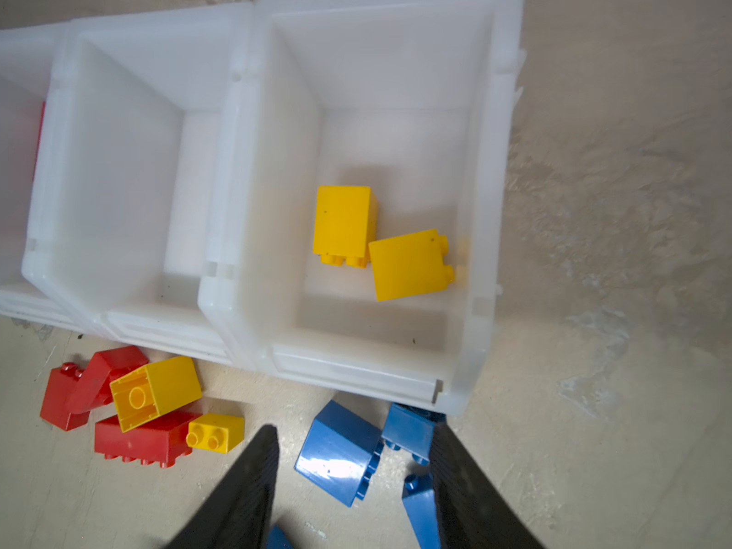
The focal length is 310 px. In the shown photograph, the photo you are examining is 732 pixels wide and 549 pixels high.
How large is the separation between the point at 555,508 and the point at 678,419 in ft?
0.26

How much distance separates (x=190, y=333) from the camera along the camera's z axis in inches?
7.40

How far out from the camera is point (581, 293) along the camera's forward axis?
184mm

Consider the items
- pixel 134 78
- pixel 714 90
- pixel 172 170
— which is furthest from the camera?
pixel 172 170

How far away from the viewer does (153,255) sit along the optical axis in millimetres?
232

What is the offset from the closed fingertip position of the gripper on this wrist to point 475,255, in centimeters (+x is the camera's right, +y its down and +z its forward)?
(4.7, -5.6, 2.7)

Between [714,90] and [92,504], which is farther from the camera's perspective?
[92,504]

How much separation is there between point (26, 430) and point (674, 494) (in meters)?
0.48

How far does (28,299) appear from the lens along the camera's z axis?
21.9 centimetres

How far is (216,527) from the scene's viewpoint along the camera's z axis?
0.06m

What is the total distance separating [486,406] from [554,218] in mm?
114

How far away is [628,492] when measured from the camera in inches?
6.91

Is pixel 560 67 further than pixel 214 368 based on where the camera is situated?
No

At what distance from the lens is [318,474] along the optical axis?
0.589 ft

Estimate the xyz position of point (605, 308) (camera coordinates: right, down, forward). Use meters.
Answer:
(0.136, 0.018, 0.181)

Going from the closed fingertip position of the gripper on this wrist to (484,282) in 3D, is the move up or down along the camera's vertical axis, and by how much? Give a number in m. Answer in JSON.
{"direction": "up", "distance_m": 0.046}

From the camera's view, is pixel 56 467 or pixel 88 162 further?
pixel 56 467

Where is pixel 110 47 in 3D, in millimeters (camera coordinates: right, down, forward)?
(-153, -127, 177)

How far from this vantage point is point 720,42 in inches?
6.92

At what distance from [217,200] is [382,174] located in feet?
0.35

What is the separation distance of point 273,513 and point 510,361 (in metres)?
0.19

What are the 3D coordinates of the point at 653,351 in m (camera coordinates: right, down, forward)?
(0.157, 0.039, 0.176)

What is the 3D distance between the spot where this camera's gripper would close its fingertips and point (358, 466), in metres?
0.10

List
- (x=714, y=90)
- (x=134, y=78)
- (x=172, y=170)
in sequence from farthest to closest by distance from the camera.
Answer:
(x=172, y=170), (x=134, y=78), (x=714, y=90)

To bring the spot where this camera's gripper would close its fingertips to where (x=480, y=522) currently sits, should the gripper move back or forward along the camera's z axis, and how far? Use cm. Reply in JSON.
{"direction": "back", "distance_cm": 3.2}

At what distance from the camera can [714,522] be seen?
168 millimetres

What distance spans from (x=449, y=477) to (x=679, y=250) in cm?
18.9
